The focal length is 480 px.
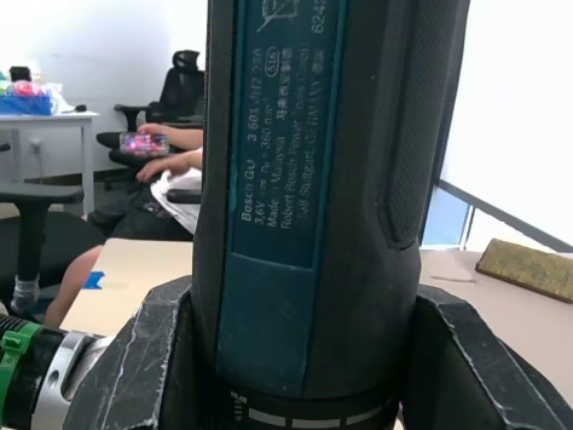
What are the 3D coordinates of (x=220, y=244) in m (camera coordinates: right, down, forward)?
(-0.009, 0.004, 0.066)

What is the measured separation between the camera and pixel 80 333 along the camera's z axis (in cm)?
25.8

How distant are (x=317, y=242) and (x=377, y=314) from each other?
0.015 metres

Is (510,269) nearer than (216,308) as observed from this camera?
No

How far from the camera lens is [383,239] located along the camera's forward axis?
0.065m

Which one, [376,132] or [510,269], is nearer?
[376,132]

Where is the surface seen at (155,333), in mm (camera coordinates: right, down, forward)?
(-19, 17, 67)

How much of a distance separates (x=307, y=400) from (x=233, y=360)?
0.49 inches

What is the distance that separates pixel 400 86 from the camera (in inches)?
2.41

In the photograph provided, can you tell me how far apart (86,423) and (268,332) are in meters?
0.026

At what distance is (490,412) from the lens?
0.058 meters

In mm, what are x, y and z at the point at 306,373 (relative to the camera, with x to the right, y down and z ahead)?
(3, 23, 68)

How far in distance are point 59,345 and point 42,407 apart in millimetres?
32

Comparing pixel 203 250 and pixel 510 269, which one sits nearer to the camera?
pixel 203 250

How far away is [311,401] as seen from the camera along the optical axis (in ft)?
0.228

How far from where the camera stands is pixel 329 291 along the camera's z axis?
0.211ft

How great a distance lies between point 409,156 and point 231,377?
0.041 m

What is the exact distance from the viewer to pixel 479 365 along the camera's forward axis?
0.063m

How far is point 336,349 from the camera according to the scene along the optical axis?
67 millimetres

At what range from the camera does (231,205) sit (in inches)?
2.53
